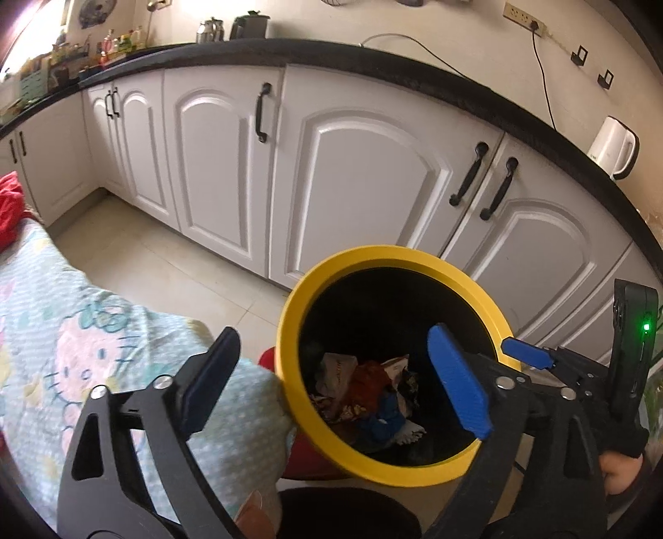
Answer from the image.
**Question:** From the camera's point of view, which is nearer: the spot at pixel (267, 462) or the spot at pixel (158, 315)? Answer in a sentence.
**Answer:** The nearer one is the spot at pixel (267, 462).

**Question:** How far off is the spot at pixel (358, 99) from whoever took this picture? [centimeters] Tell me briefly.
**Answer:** Roughly 35.7 cm from the viewpoint.

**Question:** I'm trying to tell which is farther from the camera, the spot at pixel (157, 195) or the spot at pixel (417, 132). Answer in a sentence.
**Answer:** My answer is the spot at pixel (157, 195).

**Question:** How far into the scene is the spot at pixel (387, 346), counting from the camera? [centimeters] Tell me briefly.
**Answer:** Roughly 40.6 cm from the viewpoint.

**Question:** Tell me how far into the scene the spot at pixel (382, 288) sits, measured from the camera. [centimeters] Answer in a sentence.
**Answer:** The camera is 33.4 cm from the spot at pixel (382, 288).

